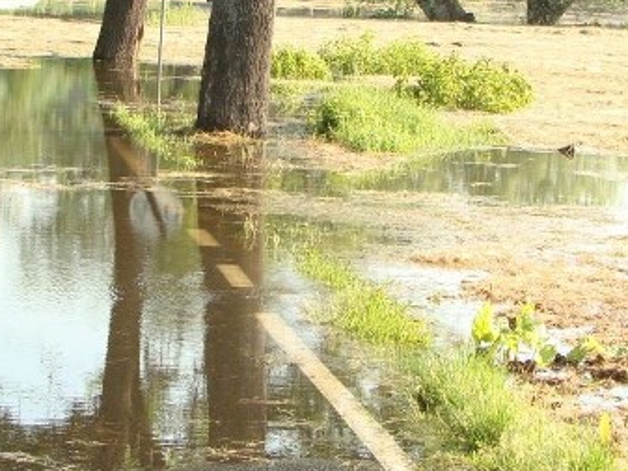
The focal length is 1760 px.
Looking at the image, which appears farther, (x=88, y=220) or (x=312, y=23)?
(x=312, y=23)

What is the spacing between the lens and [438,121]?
69.2 ft

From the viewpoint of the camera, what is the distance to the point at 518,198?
15107 mm

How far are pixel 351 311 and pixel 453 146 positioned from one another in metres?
10.5

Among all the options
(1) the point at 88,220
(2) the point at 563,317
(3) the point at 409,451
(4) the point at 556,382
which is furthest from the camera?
(1) the point at 88,220

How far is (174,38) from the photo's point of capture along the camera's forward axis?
143 ft

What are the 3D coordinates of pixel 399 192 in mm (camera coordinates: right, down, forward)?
(730, -366, 15074)

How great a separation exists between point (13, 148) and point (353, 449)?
11021 mm

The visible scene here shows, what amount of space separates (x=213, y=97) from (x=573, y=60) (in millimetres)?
24048

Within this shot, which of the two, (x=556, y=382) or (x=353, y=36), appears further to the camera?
(x=353, y=36)

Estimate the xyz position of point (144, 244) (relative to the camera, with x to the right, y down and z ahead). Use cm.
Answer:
(-111, 6, 1152)

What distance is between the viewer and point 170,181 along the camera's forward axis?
48.9 feet

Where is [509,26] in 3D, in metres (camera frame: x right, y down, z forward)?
(6.86, -7.33, 62.05)

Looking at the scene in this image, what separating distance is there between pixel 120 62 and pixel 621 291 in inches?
824

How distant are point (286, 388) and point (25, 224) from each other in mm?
4955

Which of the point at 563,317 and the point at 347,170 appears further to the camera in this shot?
the point at 347,170

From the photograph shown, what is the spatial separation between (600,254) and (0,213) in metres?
4.24

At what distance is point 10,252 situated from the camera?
1103 cm

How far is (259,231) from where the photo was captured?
40.4 feet

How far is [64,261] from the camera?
10777 millimetres

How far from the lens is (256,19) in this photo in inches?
708

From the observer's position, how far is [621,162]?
18.9 meters

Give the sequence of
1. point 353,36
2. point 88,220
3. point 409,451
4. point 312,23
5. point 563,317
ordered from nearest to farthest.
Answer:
point 409,451 → point 563,317 → point 88,220 → point 353,36 → point 312,23
